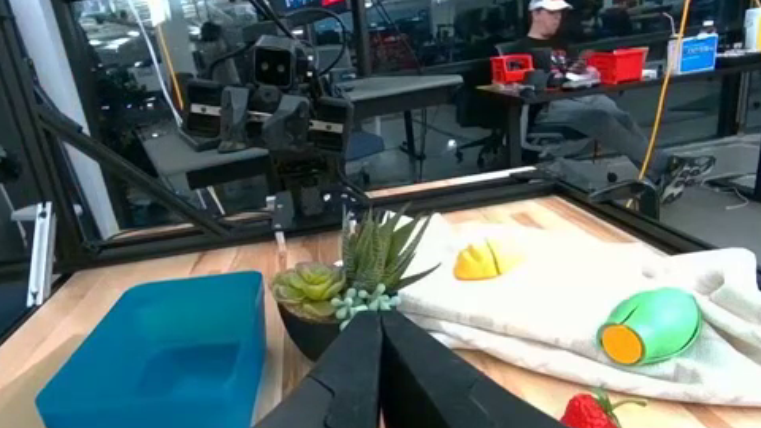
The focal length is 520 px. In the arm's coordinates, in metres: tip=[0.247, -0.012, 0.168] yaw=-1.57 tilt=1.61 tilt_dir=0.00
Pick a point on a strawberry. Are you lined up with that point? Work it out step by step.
Strawberry: at (590, 419)
Going straight down, the gripper lands: below the picture
Offset right in the picture ≈ 0.121 m
Offset up in the picture ≈ 0.160 m
Picture right, in the arm's axes = (cos(yaw), sin(yaw)) = (cos(-1.57), sin(-1.57)) = (0.001, -1.000)
Picture up, in the arm's axes = (-sin(yaw), cos(yaw)) = (1.000, 0.001)
Move = offset right × picture right + offset up × picture up = 0.121 × (0.001, -1.000) + 0.160 × (1.000, 0.001) = (0.160, -0.121) m
Target = tip + move = (0.247, -0.012) + (0.160, -0.121) = (0.407, -0.133) m
Length of the move = √(0.160² + (-0.121)²) = 0.201 m
Lined up (within 0.02 m)? 0.201 ≥ 0.02, so no
